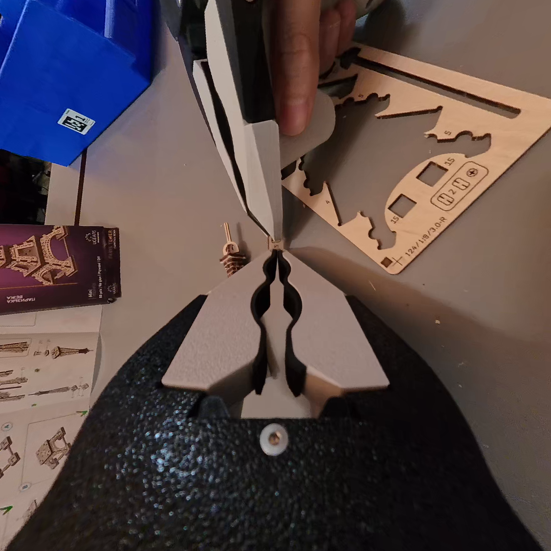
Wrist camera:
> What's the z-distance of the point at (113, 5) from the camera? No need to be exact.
approximately 24 centimeters
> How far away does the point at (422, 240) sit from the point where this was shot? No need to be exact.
approximately 12 centimeters
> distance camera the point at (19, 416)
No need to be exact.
approximately 25 centimeters
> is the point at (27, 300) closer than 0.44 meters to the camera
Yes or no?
yes
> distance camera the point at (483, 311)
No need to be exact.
approximately 10 centimeters
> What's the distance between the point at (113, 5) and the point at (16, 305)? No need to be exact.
approximately 32 centimeters
